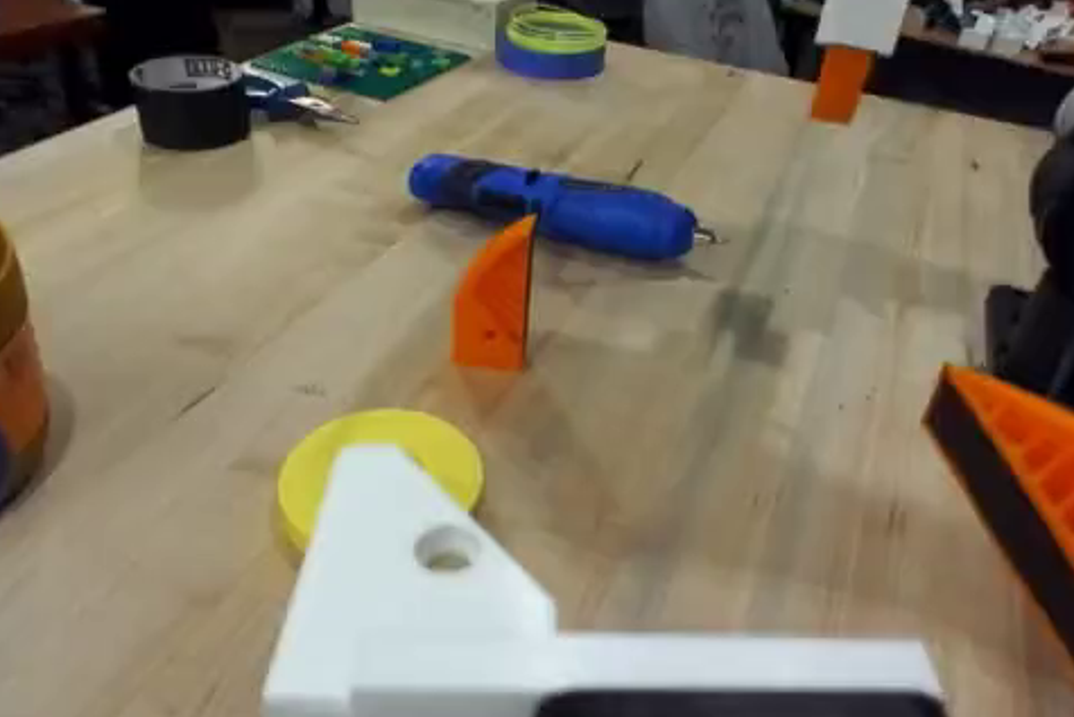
What's the blue screwdriver's width? [meters] Number only.
0.043

The length of the blue screwdriver is what? [meters] Number only.
0.224

Along the viewing direction, how far away is the blue screwdriver? [meters] Number only.
0.545

